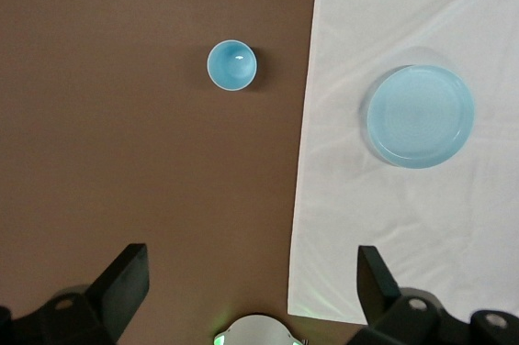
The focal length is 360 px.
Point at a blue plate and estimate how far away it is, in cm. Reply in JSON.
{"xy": [422, 108], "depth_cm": 61.9}
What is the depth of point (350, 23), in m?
0.598
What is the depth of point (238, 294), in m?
0.717
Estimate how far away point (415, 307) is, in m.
0.102
